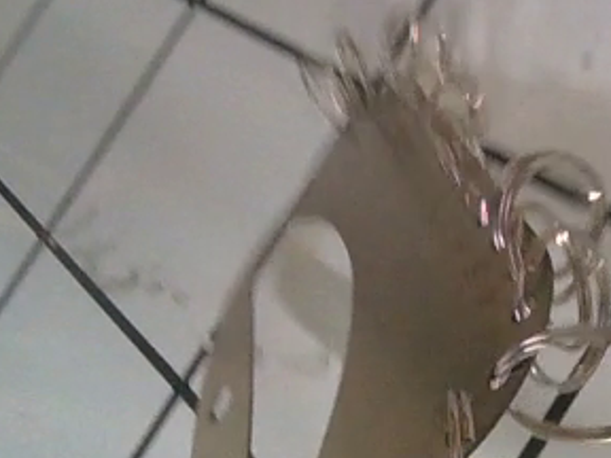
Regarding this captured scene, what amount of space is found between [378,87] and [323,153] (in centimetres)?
2.5

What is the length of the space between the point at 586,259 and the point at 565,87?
0.152 ft

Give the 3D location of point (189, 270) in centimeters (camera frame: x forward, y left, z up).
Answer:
(26.2, 3.4, -1.2)

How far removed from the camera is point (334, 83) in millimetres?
250

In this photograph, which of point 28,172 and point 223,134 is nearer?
point 223,134

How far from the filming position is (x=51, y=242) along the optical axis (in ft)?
1.030

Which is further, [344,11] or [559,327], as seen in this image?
[344,11]

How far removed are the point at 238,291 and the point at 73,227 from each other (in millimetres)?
89

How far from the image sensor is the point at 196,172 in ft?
0.907

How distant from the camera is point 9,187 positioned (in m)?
0.344

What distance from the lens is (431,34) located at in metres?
0.233

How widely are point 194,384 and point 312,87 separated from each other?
0.093 metres

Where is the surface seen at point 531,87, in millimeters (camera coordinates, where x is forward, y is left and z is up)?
(205, -57, 36)

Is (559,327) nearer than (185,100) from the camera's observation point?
Yes

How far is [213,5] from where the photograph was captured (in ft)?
0.994

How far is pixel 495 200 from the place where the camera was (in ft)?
0.630

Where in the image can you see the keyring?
(404, 261)

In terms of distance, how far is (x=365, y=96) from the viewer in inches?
9.37
